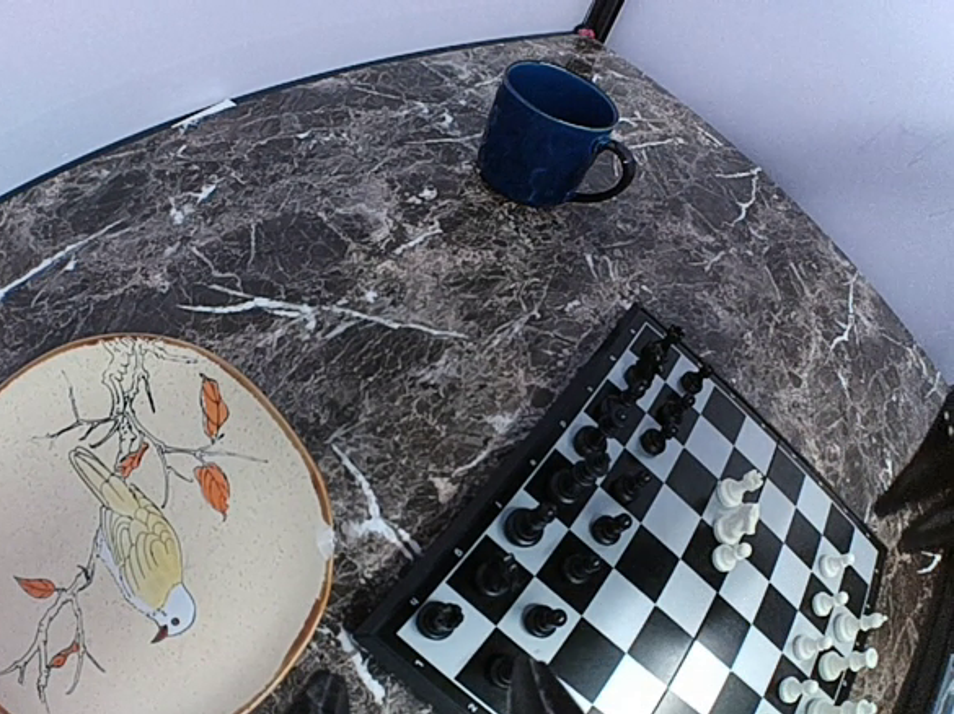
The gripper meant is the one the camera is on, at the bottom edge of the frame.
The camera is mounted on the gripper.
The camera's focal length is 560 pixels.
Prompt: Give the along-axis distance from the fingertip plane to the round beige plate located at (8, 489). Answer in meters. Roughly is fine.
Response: About 0.12 m.

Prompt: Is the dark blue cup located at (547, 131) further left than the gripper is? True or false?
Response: False.

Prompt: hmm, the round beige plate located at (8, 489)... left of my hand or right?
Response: Left.

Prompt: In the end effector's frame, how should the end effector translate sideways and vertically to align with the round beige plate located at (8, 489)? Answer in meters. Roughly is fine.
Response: Left 0.20 m, down 0.04 m.

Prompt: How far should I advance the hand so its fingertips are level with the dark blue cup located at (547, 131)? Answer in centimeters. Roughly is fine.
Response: About 32 cm.

